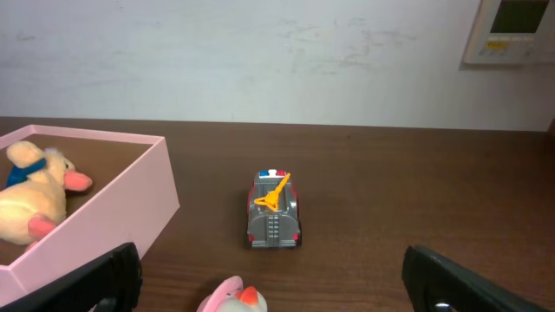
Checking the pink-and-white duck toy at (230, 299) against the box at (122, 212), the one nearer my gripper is the pink-and-white duck toy.
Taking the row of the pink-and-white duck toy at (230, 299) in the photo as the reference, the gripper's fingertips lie above it.
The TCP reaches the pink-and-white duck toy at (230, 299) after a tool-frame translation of 3.6 cm to the left, 12.4 cm down and 8.1 cm forward.
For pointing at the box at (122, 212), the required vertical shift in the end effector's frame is down.
